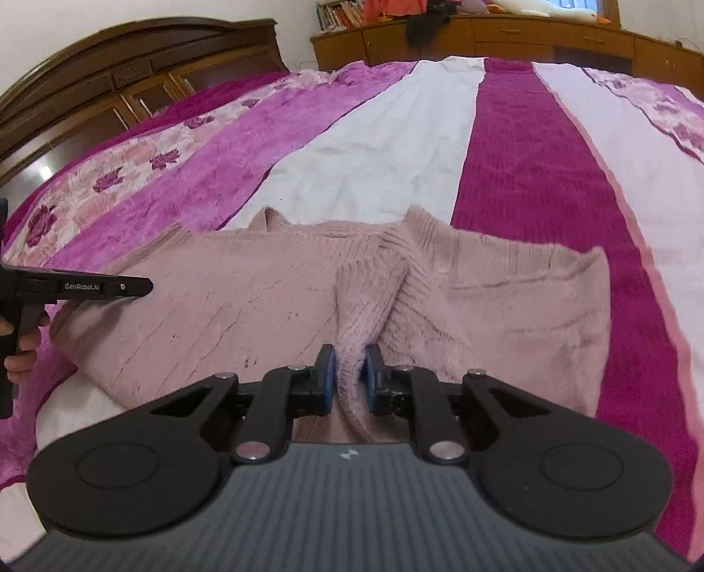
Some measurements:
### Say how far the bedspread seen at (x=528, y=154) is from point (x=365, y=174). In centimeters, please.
21.4 centimeters

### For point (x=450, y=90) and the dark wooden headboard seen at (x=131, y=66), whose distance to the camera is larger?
The dark wooden headboard seen at (x=131, y=66)

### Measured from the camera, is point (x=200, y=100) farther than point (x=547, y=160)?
Yep

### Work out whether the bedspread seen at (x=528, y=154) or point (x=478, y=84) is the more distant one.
Point (x=478, y=84)

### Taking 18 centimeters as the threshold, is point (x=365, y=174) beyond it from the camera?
Yep

